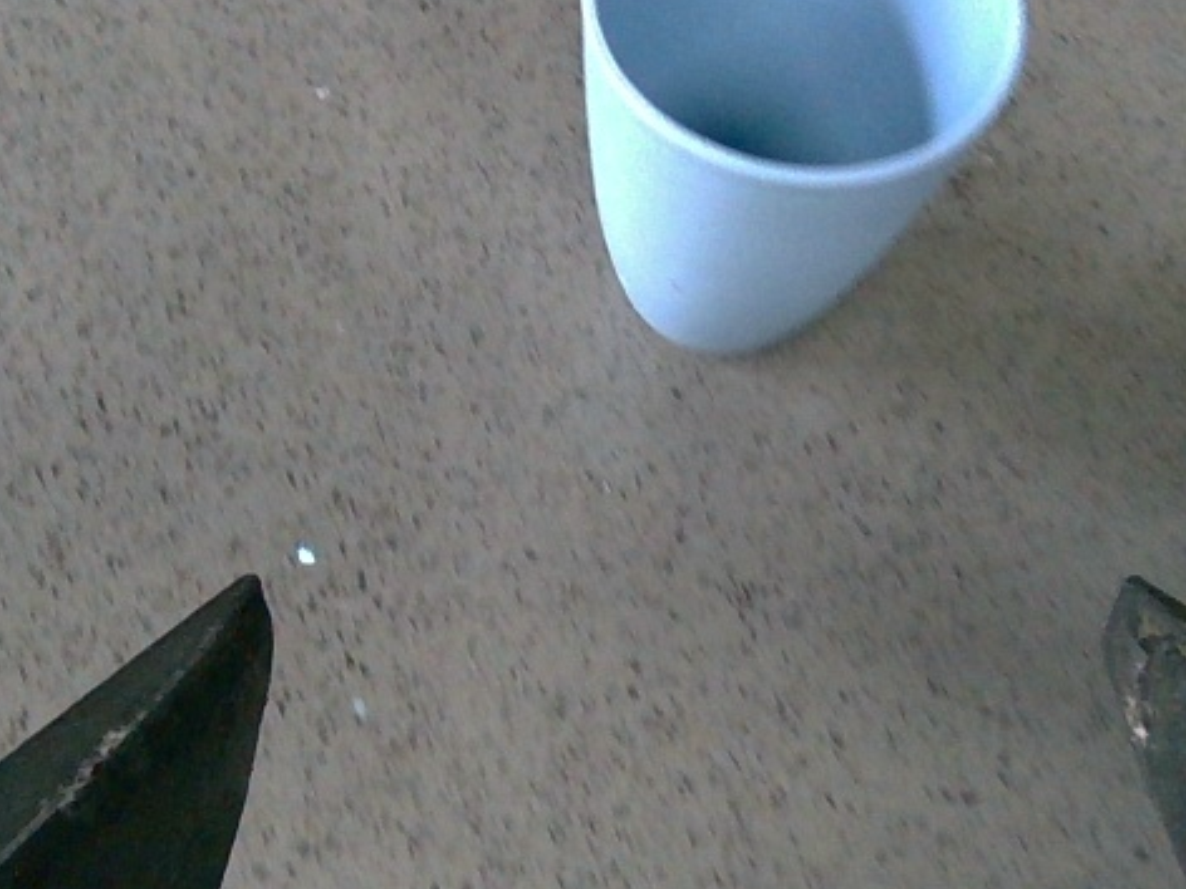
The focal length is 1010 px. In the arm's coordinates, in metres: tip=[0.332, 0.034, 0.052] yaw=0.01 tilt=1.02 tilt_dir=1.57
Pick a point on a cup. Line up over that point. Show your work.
Cup: pixel (805, 11)
Going straight down, the gripper lands at: (601, 792)
Gap right in the picture ≈ 0.039 m
Gap up in the picture ≈ 0.150 m
Picture right, in the arm's axes = (cos(yaw), sin(yaw)) = (cos(0.01), sin(0.01)) = (1.000, 0.010)
Picture up, in the arm's axes = (-sin(yaw), cos(yaw)) = (-0.010, 1.000)
Move = gap right * picture right + gap up * picture up = 0.039 * (1.000, 0.010) + 0.150 * (-0.010, 1.000) = (0.037, 0.150) m
New position = tip + move = (0.332, 0.034) + (0.037, 0.150) = (0.369, 0.184) m
Length of the move = sqrt(0.037^2 + 0.150^2) = 0.154 m
Lined up before moving (within 0.02 m)? 0.154 >= 0.02, so no
